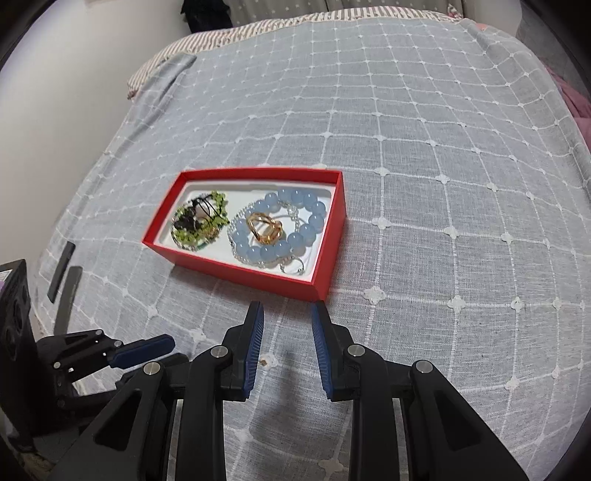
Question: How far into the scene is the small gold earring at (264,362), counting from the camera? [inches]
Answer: Approximately 5.7 in.

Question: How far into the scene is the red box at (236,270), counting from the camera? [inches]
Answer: Approximately 5.3 in.

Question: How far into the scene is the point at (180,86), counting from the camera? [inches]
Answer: Approximately 19.8 in.

